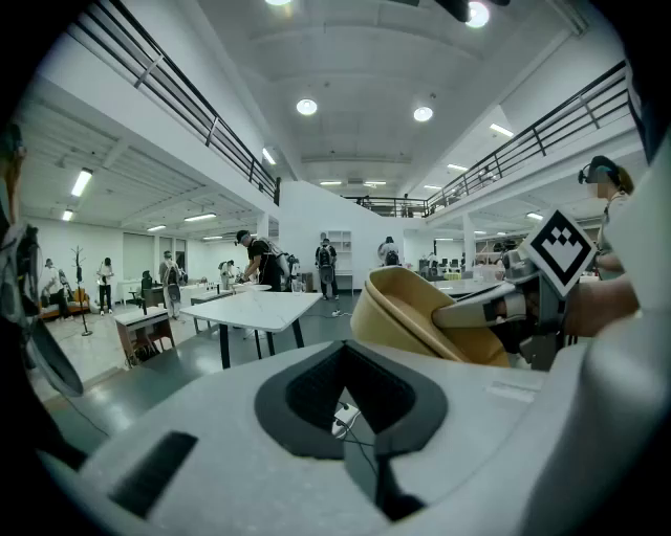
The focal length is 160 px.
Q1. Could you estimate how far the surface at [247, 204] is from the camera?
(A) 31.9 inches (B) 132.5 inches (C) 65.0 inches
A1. (B)

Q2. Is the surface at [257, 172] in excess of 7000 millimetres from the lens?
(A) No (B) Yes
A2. (A)

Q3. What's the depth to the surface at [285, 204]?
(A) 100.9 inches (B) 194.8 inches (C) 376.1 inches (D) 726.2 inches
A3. (B)

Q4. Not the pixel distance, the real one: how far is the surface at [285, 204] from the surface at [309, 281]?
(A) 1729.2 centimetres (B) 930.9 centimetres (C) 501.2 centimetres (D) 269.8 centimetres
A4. (D)

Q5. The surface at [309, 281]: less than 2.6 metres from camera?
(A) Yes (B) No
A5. (B)

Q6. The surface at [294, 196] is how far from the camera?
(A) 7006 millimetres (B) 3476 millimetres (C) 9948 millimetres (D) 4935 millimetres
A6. (D)

